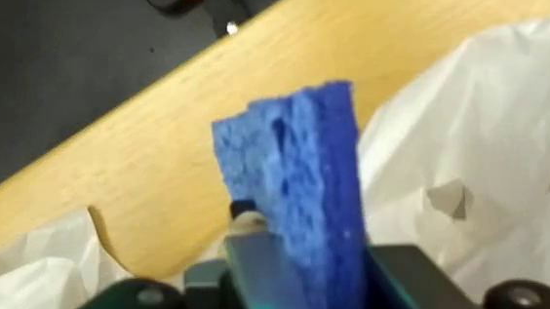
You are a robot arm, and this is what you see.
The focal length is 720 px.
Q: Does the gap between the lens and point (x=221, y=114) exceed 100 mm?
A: yes
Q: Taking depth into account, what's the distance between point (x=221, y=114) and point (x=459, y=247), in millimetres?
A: 118 mm
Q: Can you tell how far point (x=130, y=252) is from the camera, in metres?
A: 0.315 m
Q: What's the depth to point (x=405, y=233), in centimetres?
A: 24.1 cm
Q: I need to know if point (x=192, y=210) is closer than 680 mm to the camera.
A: yes
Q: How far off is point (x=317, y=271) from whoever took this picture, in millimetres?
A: 123 mm
